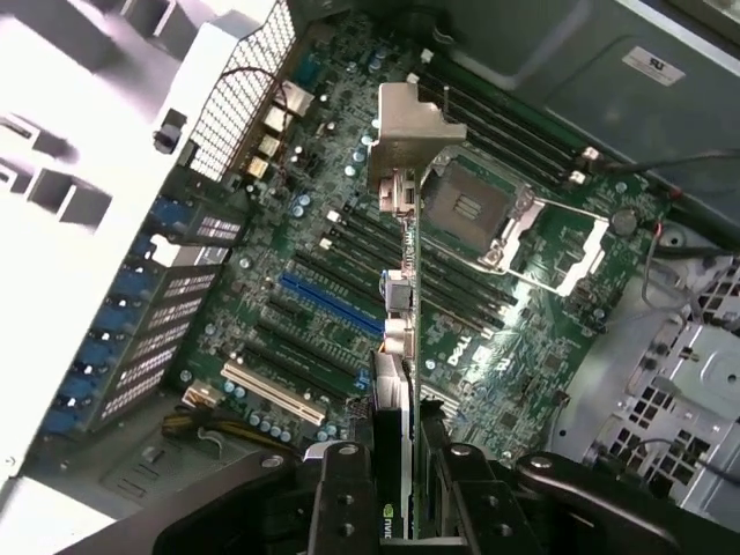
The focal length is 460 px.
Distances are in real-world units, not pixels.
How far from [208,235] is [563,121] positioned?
27.3 centimetres

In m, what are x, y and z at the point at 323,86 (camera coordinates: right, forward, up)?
(-0.035, 0.345, 0.150)

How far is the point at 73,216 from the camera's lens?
0.333 metres

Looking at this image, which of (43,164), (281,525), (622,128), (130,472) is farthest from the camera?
(43,164)

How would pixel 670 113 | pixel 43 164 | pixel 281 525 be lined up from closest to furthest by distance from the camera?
pixel 281 525 → pixel 670 113 → pixel 43 164

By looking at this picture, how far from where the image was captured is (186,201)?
0.790 feet

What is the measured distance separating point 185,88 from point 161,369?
0.214m

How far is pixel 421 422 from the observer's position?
0.447 feet

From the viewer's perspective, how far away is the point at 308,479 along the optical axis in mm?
101

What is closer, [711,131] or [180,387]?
[711,131]

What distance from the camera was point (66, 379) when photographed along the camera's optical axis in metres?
0.229

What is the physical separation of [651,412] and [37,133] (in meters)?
0.512

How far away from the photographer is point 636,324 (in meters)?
0.375

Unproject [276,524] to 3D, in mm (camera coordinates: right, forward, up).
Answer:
(-19, 95, -51)

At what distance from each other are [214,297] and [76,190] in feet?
0.400

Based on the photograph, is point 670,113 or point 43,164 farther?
point 43,164

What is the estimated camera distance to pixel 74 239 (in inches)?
14.17

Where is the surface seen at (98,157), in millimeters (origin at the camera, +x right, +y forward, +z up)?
(-213, 356, 99)

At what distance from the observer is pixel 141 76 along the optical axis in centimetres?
35.3

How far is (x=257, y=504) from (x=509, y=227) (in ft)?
0.988

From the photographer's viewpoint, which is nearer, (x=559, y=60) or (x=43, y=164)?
(x=559, y=60)

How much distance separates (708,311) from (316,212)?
1.042 feet

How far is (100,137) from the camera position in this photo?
355 millimetres
